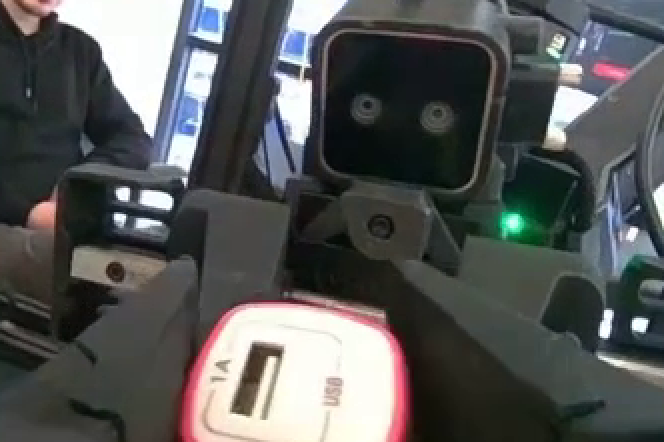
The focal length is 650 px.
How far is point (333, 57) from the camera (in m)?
0.174
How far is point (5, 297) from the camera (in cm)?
60.5
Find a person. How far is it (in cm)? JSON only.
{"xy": [23, 73], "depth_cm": 125.9}
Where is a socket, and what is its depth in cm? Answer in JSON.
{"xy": [289, 389], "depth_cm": 8.2}
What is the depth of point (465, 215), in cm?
17.8
